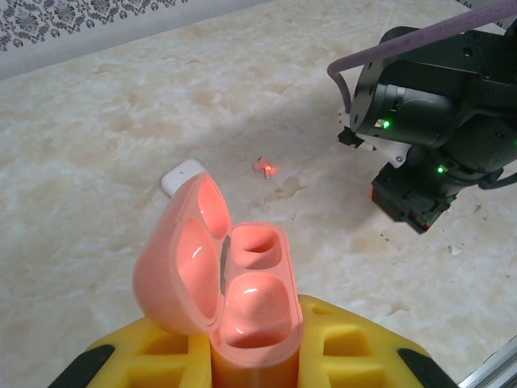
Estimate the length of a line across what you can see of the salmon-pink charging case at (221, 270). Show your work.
True span: about 3.9 cm
Opposite edges: (152, 233), (301, 313)
Span in pixels = sqrt((301 - 152)^2 + (313 - 233)^2) = 169 px
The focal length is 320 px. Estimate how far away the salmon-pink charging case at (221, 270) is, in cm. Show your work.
Depth = focal length * true span / span in pixels = 320 * 3.9 / 169 = 7.4 cm
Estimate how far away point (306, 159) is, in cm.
45.5
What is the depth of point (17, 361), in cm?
31.7
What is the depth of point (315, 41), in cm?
60.4
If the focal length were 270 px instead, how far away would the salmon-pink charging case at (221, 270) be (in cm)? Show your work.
Depth = focal length * true span / span in pixels = 270 * 3.9 / 169 = 6.2 cm
